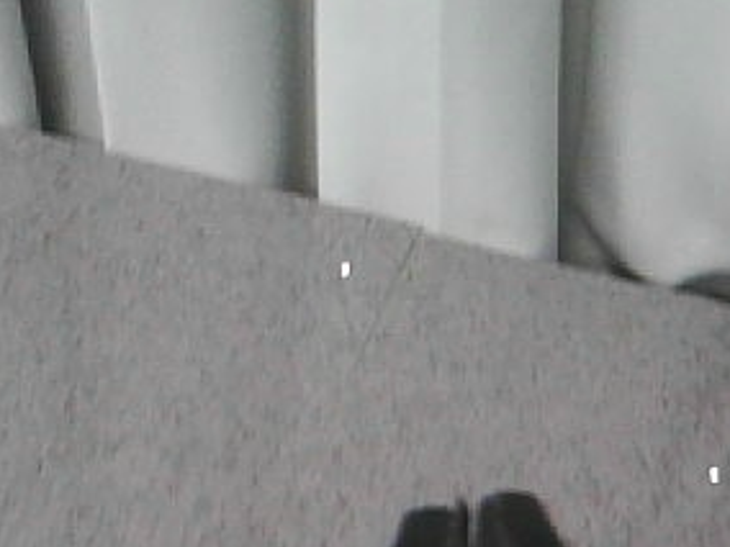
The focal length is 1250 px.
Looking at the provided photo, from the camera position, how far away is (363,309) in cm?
58.9

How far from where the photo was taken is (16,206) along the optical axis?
0.632m

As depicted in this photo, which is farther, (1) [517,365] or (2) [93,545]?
(1) [517,365]

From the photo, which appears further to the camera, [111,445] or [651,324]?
[651,324]

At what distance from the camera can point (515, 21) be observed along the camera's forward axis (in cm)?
54.7

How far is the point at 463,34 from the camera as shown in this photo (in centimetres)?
54.9

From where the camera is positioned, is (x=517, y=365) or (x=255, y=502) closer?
(x=255, y=502)

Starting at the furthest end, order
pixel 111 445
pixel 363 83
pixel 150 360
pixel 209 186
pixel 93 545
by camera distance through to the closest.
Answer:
pixel 209 186
pixel 363 83
pixel 150 360
pixel 111 445
pixel 93 545

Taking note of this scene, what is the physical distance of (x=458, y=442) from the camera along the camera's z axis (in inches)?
20.92

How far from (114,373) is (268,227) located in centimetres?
11.8

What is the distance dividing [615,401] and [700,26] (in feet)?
0.575

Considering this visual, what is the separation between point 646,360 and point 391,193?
153mm

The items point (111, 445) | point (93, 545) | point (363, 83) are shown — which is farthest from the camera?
point (363, 83)

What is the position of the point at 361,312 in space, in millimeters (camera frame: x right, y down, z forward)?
(-2, 18, 588)

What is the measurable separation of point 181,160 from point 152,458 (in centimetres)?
19.6

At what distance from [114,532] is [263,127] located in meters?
0.236

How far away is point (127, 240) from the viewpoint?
61.8 cm

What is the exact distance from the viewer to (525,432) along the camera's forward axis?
21.14 inches

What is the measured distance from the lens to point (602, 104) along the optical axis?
2.000ft

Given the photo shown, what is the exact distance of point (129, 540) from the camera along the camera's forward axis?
486 mm

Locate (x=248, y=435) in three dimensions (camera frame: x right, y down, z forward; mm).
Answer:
(-48, 67, 529)

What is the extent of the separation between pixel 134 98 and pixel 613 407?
0.930ft

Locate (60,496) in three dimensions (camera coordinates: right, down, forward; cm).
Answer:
(-11.6, 8.6, 50.0)
